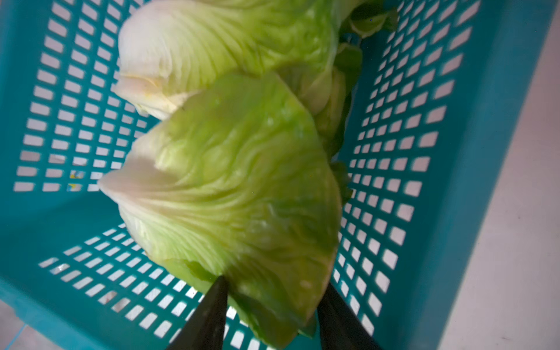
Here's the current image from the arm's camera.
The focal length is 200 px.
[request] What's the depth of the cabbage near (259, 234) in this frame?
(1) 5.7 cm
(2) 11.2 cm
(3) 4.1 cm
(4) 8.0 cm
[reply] (4) 8.0 cm
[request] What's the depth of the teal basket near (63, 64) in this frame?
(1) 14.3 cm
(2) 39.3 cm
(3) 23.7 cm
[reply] (1) 14.3 cm
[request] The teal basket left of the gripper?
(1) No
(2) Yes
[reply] (2) Yes
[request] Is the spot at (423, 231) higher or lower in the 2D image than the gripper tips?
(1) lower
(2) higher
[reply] (2) higher
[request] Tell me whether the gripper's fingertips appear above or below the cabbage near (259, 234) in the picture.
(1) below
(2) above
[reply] (1) below
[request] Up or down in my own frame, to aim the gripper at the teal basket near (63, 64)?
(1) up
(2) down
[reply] (1) up
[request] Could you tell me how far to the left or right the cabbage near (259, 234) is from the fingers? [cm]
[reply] left: 0.5 cm
